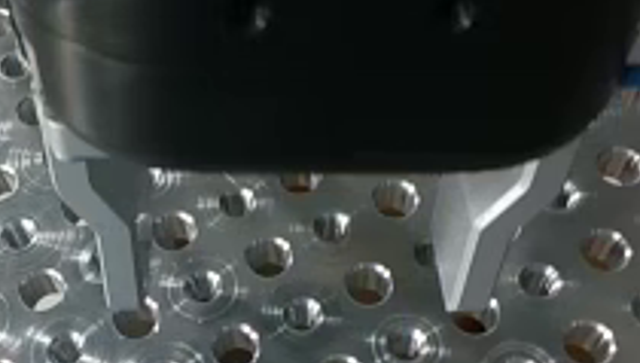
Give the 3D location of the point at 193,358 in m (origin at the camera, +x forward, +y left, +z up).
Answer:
(0.169, 0.023, -0.033)

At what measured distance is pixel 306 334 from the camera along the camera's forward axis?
0.563 feet

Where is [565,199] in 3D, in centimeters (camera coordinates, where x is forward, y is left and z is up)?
(19.0, -4.8, -0.4)

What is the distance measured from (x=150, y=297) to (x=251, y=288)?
0.77 inches

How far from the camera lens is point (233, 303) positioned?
0.17 meters

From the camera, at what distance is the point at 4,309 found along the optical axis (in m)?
0.17

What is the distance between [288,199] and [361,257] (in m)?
0.02

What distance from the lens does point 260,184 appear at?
189mm

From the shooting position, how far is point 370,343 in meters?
0.17

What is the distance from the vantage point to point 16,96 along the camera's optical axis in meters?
0.20

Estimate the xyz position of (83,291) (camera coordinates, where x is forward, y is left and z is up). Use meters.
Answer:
(0.176, 0.046, -0.021)

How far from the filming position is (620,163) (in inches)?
7.66

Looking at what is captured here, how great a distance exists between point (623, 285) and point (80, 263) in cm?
10.3

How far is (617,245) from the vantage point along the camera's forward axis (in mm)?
183

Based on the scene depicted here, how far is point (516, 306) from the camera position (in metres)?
0.17

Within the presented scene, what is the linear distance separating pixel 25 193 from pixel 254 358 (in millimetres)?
61
